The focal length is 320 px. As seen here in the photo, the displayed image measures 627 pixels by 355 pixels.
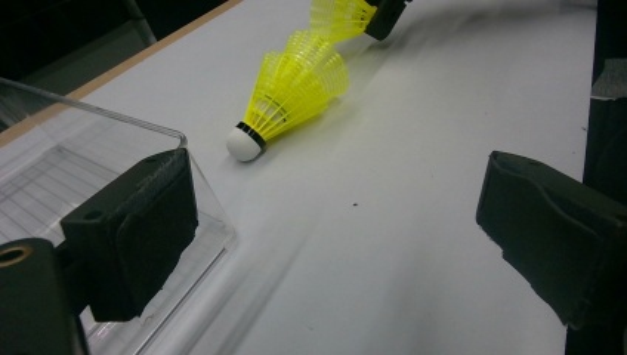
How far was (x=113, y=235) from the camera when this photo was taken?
0.208ft

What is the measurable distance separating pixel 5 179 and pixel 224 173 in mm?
222

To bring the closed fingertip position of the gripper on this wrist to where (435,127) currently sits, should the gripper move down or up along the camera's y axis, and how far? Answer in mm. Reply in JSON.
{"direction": "up", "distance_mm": 39}

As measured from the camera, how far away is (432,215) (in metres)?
0.188

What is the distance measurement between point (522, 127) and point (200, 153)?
24.8 cm

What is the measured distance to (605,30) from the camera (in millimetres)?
295

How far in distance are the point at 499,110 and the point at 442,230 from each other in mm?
122

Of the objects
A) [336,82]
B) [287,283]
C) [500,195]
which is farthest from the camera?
[336,82]

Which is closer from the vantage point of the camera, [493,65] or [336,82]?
[336,82]

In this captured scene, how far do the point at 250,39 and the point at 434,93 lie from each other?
0.276 meters

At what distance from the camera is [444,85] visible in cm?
27.8

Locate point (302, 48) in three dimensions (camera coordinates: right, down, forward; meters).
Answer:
(-0.009, -0.102, 0.252)

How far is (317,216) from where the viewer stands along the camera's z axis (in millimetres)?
202

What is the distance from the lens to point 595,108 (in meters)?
0.224

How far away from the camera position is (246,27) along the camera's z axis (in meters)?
0.474

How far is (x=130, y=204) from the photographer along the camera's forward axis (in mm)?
68

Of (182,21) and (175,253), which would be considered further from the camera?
(182,21)

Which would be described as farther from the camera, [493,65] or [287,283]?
[493,65]

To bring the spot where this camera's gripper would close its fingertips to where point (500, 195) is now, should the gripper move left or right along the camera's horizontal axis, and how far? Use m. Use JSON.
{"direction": "right", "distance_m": 0.038}

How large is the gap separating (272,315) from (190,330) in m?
0.044

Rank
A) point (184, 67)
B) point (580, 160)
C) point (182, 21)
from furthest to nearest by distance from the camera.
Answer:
point (182, 21) → point (184, 67) → point (580, 160)

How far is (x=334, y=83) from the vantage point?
0.858ft

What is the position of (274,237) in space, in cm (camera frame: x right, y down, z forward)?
(-2.4, 3.7, 19.8)

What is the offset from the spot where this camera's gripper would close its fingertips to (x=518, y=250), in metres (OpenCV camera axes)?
(0.041, 0.016, -0.032)

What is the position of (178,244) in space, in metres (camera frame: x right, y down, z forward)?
(-0.036, 0.018, 0.086)

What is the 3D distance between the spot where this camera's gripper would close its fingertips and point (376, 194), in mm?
100

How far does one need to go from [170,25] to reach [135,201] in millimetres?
1940
